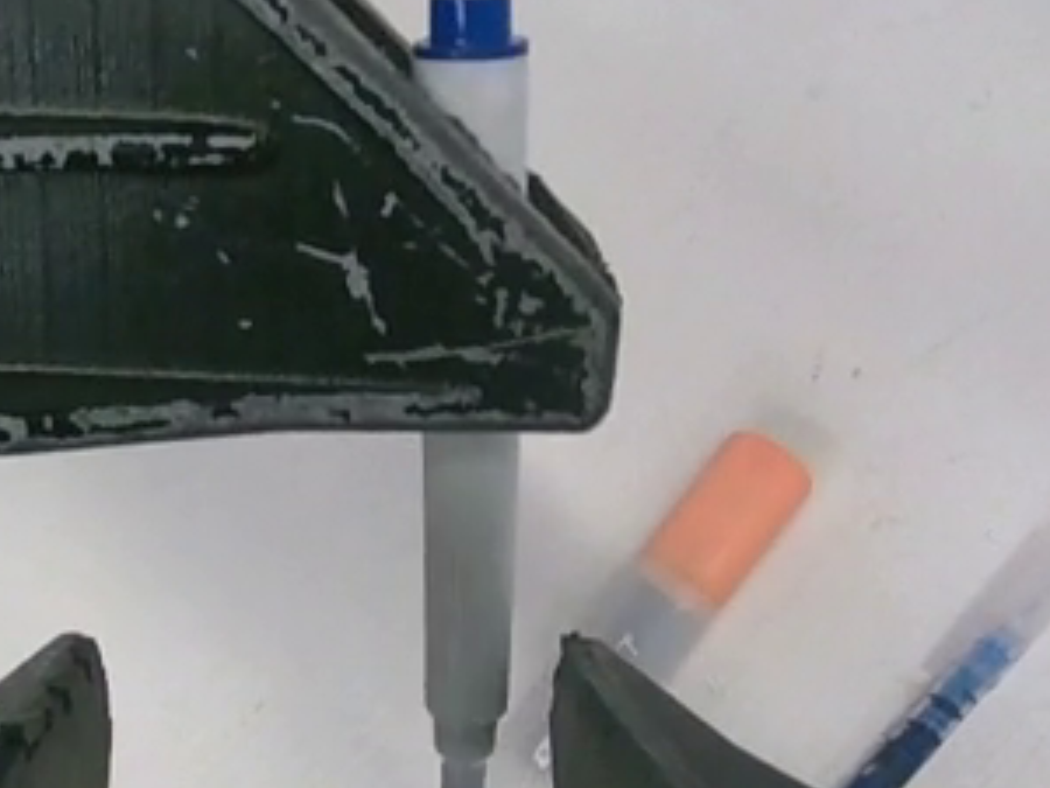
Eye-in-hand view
[request] If a robot that mixes up left and right were told to grab the one on the right in this view, which of the orange cap @ (x=747, y=495) or the blue cap @ (x=467, y=26) would it grab?
[reply] the blue cap
[request] If you extend the line from the orange cap @ (x=747, y=495) through the blue cap @ (x=467, y=26) beyond the blue cap @ (x=467, y=26), does it keep heading right or left horizontally?
[reply] left
[request] Suppose a depth-based mist overlay is applied to the picture. Which of the blue cap @ (x=467, y=26) or the orange cap @ (x=747, y=495) would be hidden less by the mist?
[reply] the blue cap
[request] Suppose a depth-based mist overlay is applied to the picture. Which of the orange cap @ (x=747, y=495) or the blue cap @ (x=467, y=26) would be hidden less by the mist?
[reply] the blue cap
